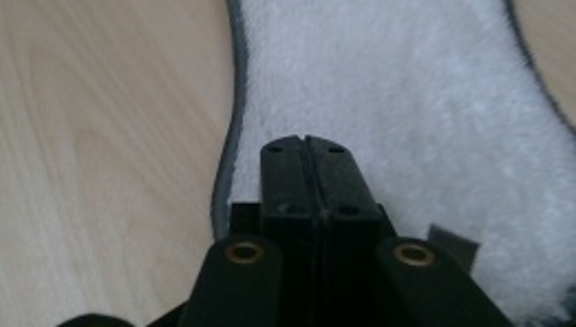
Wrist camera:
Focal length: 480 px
**Question:** The surface at (20, 226) is further than the surface at (360, 215) by how much?
**Answer:** 64 mm

**Question:** distance camera the surface at (502, 51)
**Answer:** 137 mm

**Question:** Determine whether the surface at (409, 180) is positioned farther from the camera than the surface at (332, 169).
**Answer:** yes

**Question:** Compute the depth of the surface at (65, 12) in camera coordinates.
**Answer:** 173 mm

**Question:** Roughly how far is the surface at (65, 12) from the surface at (409, 180) in the actual scene?
**Answer:** 139 mm

**Question:** Tell me how far into the scene the surface at (237, 80) sits, measured from the camera.
**Answer:** 148 mm

**Question:** How far apart are the surface at (360, 215) and the surface at (20, 226) in real space, point to point?
**Answer:** 112 mm

